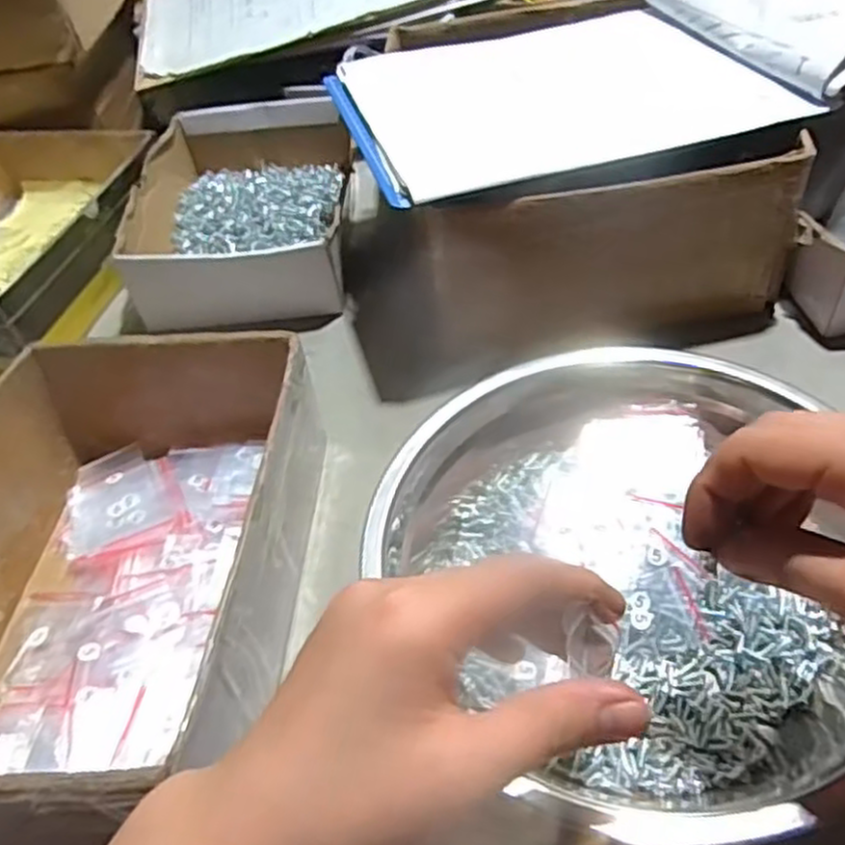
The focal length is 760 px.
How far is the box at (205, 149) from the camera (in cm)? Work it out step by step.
Opposite edges: (112, 251), (340, 249)
Physical size ≈ 19.1 cm
Size in pixels = √((340 − 112)² + (251 − 249)²) = 228 px
Depth = focal length × physical size ÷ size in pixels = 760 × 19.1 ÷ 228 = 63.7 cm
